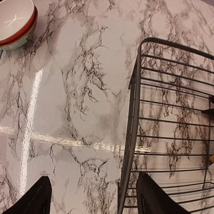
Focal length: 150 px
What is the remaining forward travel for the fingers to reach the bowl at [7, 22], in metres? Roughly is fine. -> 0.24 m.
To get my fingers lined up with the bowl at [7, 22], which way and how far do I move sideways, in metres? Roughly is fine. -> 0.17 m to the left.
